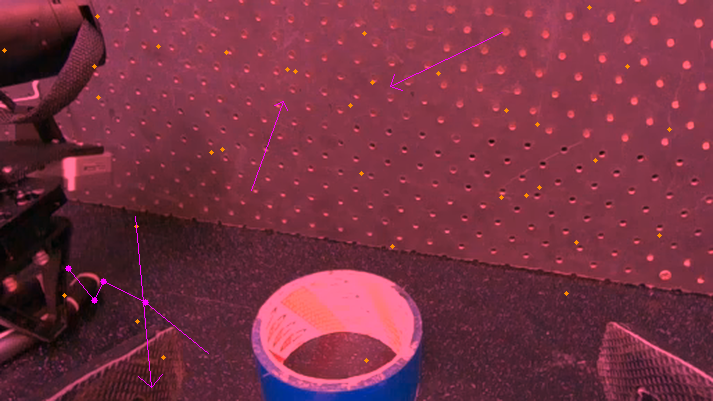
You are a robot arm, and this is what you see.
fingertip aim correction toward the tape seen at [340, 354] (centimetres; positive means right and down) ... [-3.6, +15.6]
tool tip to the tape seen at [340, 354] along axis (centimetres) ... 13.4
